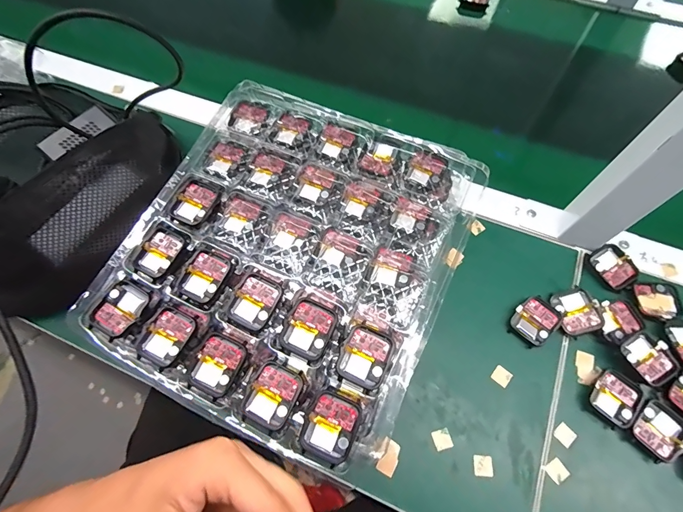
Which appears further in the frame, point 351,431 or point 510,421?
point 510,421

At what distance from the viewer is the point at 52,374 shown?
1012 mm

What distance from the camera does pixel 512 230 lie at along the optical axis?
0.404 m

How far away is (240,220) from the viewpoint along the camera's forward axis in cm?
33.7

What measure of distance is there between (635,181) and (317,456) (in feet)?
1.086

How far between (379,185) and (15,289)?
36.8 cm

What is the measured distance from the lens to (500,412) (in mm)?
326

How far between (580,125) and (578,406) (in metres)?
0.618

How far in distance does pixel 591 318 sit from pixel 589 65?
0.535 metres

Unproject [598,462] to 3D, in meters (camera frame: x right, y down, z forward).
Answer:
(0.220, 0.177, 0.307)

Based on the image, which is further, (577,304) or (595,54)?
(595,54)

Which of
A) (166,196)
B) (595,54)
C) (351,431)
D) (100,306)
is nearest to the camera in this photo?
(351,431)

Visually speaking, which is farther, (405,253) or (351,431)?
(405,253)

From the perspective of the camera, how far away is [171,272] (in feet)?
1.024

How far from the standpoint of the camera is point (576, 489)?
0.300 meters

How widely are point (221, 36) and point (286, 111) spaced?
1011mm

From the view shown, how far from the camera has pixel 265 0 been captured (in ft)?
3.506

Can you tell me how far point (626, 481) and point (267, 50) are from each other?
131.6cm

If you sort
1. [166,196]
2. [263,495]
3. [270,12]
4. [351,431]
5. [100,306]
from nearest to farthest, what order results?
[263,495] < [351,431] < [100,306] < [166,196] < [270,12]

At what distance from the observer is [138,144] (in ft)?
1.254

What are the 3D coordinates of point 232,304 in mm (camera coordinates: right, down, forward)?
(-90, 40, 297)

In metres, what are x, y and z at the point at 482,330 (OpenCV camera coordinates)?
(0.140, 0.074, 0.355)

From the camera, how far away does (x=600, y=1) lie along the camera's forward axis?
56.5 cm
